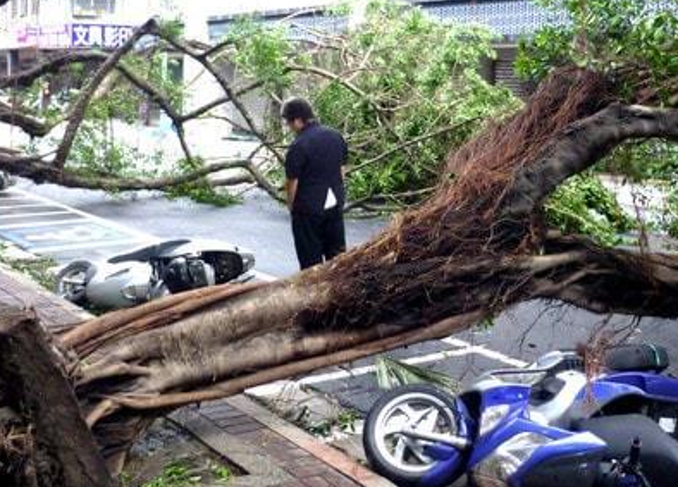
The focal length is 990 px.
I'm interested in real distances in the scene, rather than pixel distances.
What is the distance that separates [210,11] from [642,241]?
30315mm

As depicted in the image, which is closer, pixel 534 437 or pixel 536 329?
pixel 534 437

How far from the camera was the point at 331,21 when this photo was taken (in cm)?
1789

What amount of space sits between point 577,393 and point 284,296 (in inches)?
58.0

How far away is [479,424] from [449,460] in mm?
243

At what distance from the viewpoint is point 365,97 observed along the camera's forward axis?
980 centimetres

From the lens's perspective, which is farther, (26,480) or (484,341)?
(484,341)

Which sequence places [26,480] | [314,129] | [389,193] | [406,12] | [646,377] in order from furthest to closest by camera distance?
1. [406,12]
2. [389,193]
3. [314,129]
4. [646,377]
5. [26,480]

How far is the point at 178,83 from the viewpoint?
38.8ft

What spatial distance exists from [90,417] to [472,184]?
2.17m

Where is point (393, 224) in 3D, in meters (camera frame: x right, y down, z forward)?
(0.27, -0.10, 5.09)

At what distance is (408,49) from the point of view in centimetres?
1036

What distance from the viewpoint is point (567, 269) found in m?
5.27

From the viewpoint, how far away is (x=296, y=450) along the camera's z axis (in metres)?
4.99

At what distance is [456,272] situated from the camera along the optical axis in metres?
4.90

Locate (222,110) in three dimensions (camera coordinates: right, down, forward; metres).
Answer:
(-2.89, -3.30, 24.49)

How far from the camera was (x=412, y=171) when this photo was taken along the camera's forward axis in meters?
9.74

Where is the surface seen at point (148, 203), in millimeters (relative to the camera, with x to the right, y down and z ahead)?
(-3199, -669, 16653)

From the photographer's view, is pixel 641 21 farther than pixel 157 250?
No

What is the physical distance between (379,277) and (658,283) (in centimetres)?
163

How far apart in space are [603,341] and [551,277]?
1.33 ft

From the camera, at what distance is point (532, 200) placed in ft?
16.6

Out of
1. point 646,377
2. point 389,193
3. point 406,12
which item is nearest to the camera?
point 646,377
